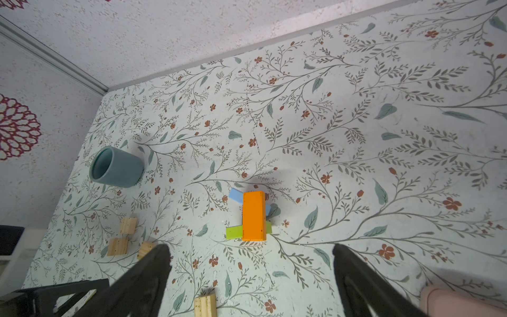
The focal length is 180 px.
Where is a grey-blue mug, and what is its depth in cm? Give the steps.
Position in the image: (116, 167)
Endpoints: (111, 185), (122, 150)
Size in pixels = √((122 - 111)² + (185 - 150)²) = 37 px
Physical size ≈ 7.5 cm
Depth = focal length · physical size / size in pixels = 180 · 7.5 / 37 = 36.5 cm
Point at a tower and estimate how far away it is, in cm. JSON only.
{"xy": [254, 215], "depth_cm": 23.1}
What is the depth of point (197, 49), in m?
0.504
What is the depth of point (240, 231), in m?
0.245
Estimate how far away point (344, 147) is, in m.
0.273
